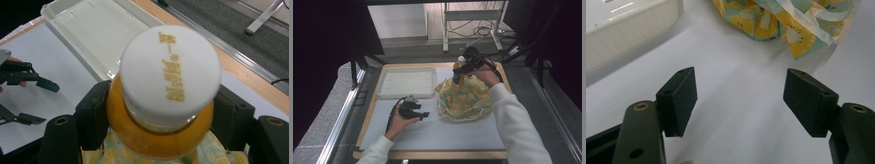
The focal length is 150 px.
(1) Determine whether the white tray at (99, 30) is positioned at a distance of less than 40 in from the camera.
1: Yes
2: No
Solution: 1
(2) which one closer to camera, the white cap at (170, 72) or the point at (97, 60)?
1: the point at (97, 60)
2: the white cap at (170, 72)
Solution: 2
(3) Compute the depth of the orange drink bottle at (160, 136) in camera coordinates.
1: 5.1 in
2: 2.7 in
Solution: 2
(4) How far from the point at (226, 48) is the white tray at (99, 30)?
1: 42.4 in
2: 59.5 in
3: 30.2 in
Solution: 1
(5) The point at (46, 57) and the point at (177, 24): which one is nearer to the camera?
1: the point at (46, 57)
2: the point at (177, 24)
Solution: 1
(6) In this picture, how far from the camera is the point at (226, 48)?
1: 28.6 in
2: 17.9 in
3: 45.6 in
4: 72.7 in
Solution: 3
